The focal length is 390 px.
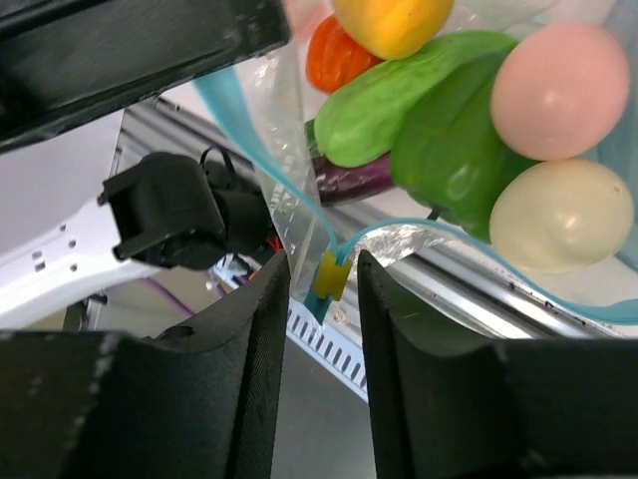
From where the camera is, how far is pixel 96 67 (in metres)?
0.103

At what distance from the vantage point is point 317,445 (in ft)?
1.200

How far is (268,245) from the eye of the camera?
0.378 m

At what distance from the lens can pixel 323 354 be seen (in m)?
0.357

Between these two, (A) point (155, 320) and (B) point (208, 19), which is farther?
(A) point (155, 320)

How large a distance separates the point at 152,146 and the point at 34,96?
45.1 cm

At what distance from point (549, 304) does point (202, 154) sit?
37.1 cm

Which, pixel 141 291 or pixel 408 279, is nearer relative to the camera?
pixel 408 279

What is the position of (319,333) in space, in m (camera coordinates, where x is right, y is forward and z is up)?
(-0.004, 0.360, -0.084)

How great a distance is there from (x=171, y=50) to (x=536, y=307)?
0.840ft

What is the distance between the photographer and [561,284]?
249mm

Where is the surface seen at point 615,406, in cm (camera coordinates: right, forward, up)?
(2.9, 3.8, -1.6)

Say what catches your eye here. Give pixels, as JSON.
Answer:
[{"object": "cream egg", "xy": [558, 214]}, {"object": "green bell pepper", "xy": [454, 150]}, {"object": "pale green pod", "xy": [399, 95]}, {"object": "pink egg", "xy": [558, 90]}]

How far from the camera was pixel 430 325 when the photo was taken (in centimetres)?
9.6

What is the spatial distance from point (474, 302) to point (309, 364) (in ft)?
0.552

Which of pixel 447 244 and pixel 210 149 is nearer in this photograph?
pixel 447 244

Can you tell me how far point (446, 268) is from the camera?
29.0 centimetres

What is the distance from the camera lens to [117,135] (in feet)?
1.836
